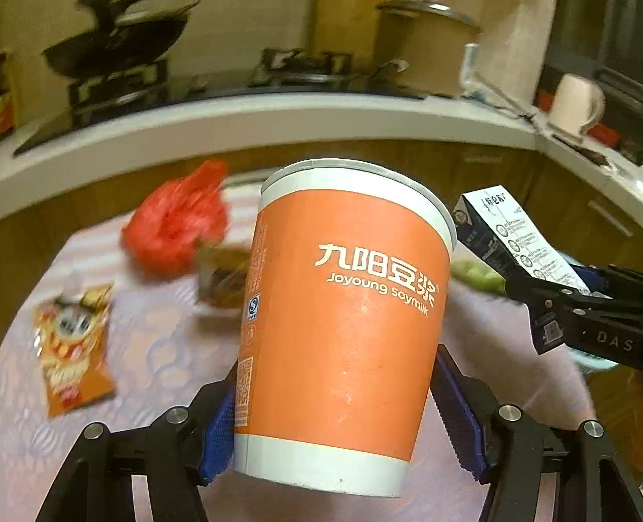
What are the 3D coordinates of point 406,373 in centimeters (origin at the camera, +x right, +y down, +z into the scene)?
(2.4, 3.2, 8.1)

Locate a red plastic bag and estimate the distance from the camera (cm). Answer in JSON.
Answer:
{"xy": [173, 233], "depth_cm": 24.8}

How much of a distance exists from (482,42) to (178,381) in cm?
146.7

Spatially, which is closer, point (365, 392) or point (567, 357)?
point (365, 392)

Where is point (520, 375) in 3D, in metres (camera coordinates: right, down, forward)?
(0.173, 0.099, 0.215)

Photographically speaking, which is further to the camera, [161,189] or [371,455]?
[161,189]

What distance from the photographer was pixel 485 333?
9.81 inches

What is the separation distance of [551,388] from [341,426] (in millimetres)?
253

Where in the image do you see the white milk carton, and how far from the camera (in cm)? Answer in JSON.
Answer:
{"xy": [511, 240], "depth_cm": 18.8}

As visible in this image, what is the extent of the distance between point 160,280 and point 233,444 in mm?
217

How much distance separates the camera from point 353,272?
0.276 feet

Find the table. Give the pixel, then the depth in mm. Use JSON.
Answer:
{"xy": [154, 340], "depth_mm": 211}

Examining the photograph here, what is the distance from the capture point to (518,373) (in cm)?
21.7

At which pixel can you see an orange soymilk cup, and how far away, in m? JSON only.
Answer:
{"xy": [341, 325], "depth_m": 0.079}

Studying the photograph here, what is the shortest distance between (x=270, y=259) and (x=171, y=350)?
0.166 m

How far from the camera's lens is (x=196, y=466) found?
0.058m

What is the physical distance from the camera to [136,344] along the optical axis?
0.672 ft

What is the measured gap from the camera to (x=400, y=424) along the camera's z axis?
7.6 cm

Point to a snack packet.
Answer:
[73,344]

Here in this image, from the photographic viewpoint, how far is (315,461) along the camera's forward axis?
0.213 feet

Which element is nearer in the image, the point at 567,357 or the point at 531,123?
the point at 567,357

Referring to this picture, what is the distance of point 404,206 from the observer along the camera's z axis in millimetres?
93
